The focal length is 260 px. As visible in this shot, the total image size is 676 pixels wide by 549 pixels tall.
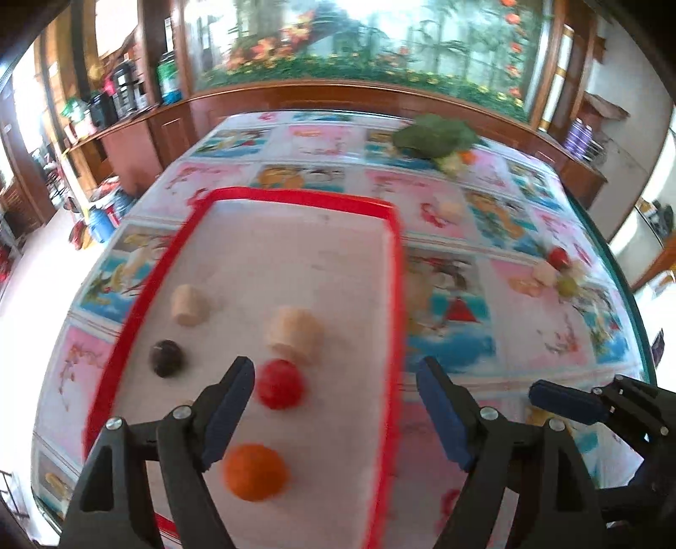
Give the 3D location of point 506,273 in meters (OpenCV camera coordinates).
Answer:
(0.183, -0.019, 0.232)

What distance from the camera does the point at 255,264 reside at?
0.22m

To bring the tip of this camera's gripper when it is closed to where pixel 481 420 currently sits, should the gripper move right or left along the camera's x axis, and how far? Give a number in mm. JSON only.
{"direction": "right", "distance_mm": 48}

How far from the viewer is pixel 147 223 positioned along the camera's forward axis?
0.25m

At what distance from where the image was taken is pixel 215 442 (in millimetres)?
68

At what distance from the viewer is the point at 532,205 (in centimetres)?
32.5

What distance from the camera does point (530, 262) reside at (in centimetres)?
24.5

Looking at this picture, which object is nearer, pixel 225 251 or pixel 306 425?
pixel 306 425

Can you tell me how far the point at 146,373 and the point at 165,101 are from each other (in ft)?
4.65

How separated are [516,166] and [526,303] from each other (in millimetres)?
358

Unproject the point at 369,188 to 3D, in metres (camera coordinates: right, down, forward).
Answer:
(0.043, -0.126, 0.301)

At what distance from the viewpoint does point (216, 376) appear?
162 millimetres

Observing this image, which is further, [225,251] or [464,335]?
[225,251]

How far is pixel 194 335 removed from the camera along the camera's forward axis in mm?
178

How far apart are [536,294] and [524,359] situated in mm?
86

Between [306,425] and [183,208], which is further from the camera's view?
[183,208]

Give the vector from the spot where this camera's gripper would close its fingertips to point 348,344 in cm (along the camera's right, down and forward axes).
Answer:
(1.0, 0.4, 5.2)

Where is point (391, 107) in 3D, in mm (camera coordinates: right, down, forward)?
(256, -824, 935)

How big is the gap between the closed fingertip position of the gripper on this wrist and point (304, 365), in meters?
0.05

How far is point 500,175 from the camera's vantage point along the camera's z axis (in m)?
0.37

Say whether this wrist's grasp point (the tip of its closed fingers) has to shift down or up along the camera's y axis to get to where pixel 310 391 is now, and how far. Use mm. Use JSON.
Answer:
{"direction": "down", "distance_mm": 32}

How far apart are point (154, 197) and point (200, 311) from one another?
222 millimetres

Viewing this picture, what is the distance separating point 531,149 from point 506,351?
1.41m

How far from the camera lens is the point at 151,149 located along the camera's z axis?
3.113ft

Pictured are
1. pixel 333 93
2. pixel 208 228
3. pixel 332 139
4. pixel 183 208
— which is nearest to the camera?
pixel 208 228

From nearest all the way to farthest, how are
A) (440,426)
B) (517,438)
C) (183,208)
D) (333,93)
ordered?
(517,438) < (440,426) < (183,208) < (333,93)

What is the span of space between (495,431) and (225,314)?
189 millimetres
